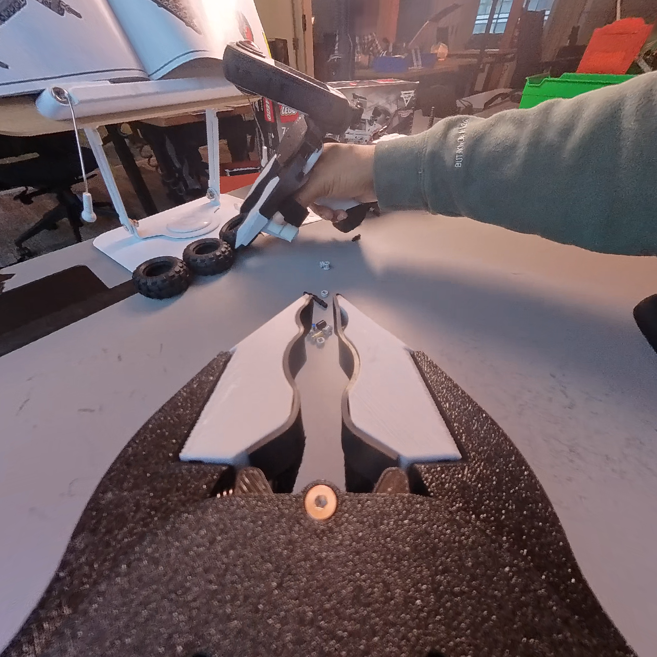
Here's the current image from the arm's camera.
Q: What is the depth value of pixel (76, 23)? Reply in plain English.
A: The camera sees pixel (76, 23) at a depth of 22.5 cm.
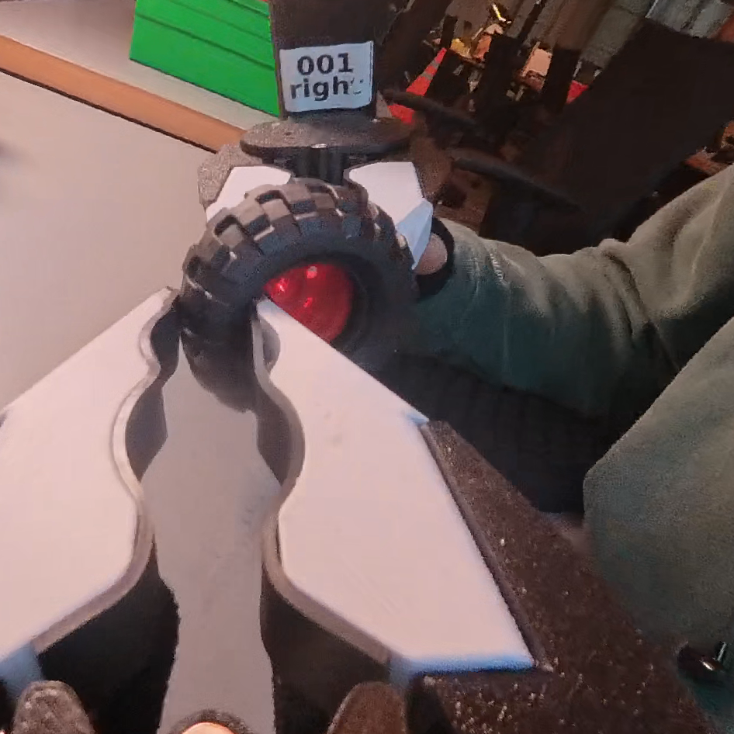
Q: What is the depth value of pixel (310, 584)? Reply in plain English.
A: The camera sees pixel (310, 584) at a depth of 7.2 cm.
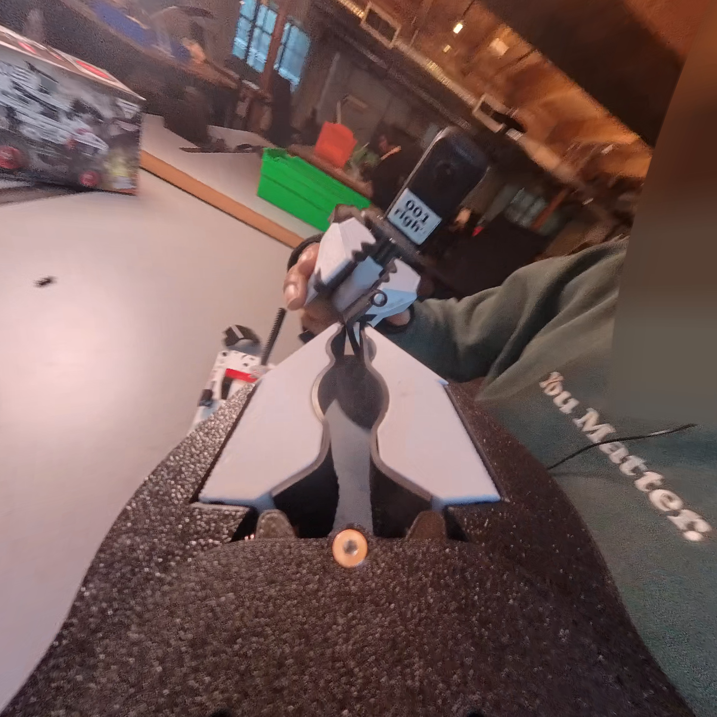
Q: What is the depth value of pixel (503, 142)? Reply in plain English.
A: The camera sees pixel (503, 142) at a depth of 486.9 cm.
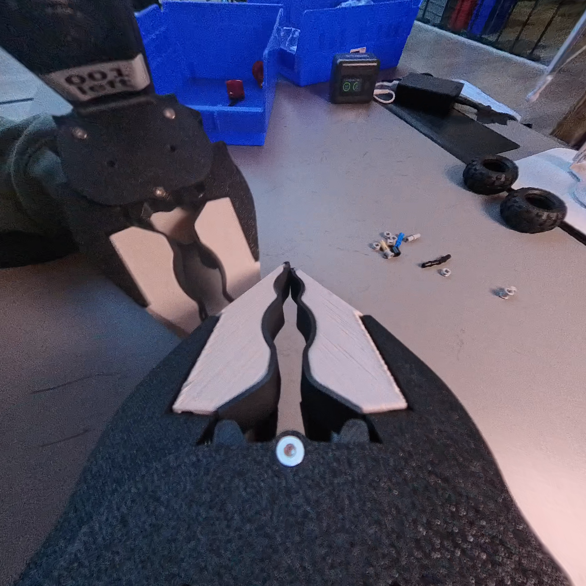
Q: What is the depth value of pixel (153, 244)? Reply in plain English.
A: The camera sees pixel (153, 244) at a depth of 13.1 cm.
